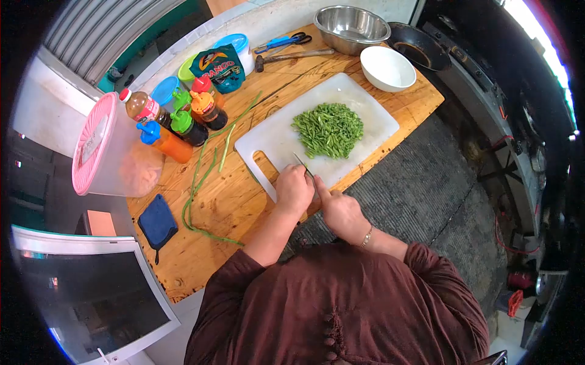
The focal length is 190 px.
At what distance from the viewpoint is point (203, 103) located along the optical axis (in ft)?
1.31

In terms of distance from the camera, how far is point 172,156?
0.42m

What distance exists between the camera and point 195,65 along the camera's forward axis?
376 mm

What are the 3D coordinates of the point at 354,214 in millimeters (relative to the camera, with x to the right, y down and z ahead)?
(116, 71, 359)

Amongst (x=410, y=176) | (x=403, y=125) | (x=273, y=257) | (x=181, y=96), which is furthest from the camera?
(x=410, y=176)

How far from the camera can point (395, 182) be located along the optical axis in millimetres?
1227

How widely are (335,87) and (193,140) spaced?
0.44 meters

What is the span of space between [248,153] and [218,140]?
0.10m

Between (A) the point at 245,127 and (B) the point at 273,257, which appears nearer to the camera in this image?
(B) the point at 273,257

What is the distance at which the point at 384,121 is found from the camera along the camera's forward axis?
1.512 feet

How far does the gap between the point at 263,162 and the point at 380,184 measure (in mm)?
1025

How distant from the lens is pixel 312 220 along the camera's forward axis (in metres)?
0.52

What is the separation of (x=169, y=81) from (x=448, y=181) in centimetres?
189.0

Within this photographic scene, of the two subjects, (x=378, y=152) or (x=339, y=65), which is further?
(x=339, y=65)

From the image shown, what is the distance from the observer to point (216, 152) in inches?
18.43

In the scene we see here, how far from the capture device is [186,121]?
0.40 m

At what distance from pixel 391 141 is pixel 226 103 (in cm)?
50.0

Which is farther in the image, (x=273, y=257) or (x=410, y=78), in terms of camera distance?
(x=410, y=78)

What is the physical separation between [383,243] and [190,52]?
2.437 feet

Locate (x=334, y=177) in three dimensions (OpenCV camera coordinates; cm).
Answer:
(9.3, -0.3, 44.6)

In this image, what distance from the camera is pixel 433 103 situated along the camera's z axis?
0.47m

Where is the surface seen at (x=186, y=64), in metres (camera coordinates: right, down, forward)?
(-0.338, -0.355, 0.428)

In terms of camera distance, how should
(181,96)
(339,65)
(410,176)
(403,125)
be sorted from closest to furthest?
(181,96)
(403,125)
(339,65)
(410,176)
